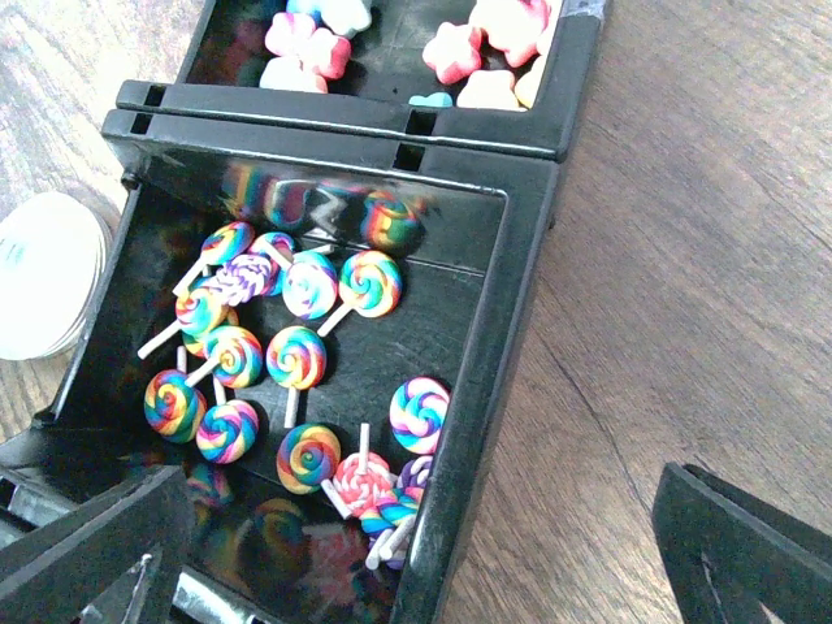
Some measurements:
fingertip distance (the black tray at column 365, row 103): 4 inches
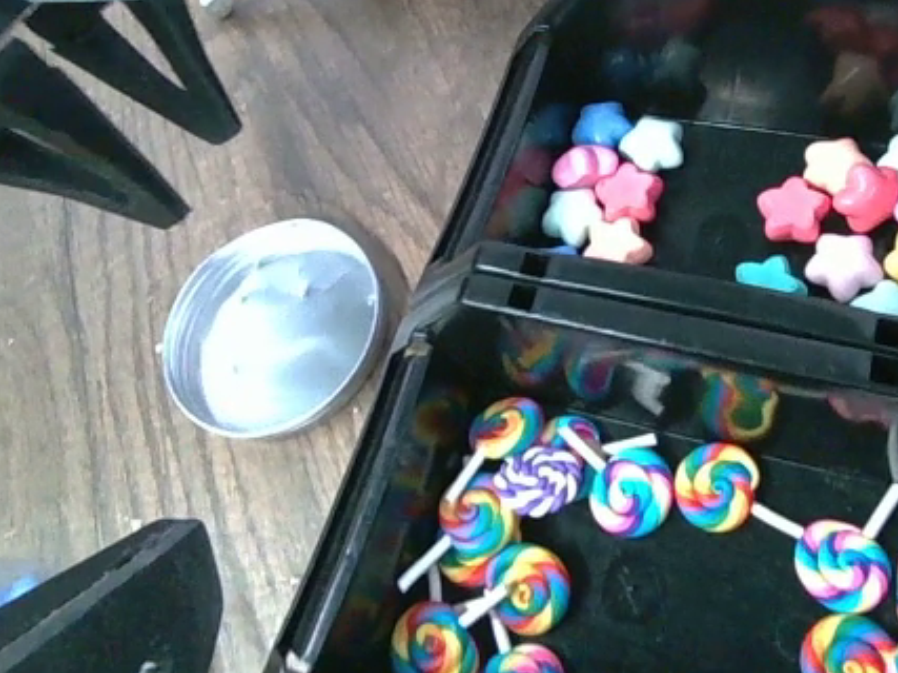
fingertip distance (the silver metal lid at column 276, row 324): 10 inches
